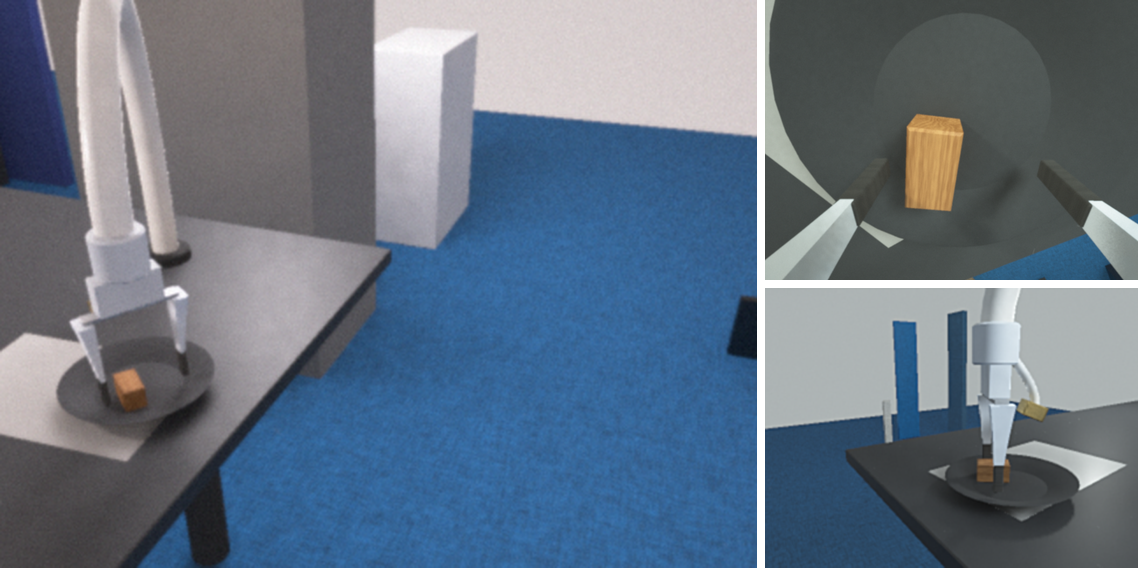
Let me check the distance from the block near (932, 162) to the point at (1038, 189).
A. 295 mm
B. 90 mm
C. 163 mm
B.
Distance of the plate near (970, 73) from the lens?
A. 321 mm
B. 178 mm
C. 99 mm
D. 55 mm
C.
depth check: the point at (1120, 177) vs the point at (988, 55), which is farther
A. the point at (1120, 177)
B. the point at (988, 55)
A.
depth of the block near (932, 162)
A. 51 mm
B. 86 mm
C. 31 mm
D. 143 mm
B.
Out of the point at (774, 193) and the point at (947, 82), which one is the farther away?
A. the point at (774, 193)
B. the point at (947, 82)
A.
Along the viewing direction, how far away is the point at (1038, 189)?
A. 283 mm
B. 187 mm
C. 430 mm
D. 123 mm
D.
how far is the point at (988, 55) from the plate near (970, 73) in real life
14 mm.
